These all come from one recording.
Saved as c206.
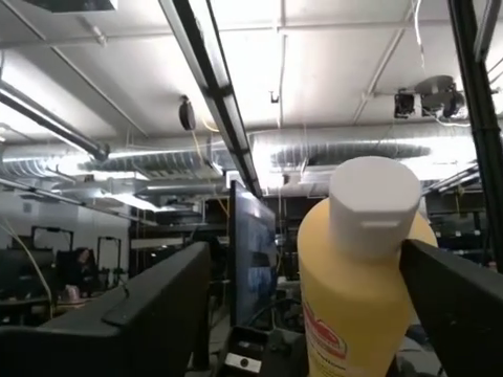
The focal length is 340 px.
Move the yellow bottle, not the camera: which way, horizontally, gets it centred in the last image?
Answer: left
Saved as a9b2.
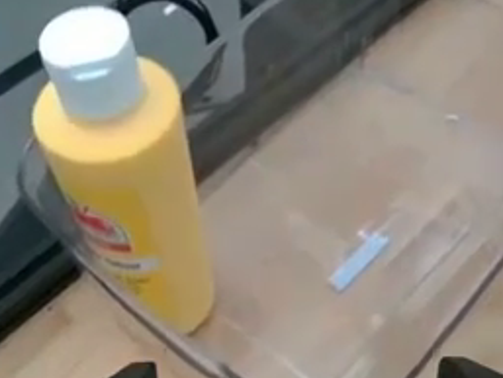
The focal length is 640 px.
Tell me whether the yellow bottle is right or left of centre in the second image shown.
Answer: left
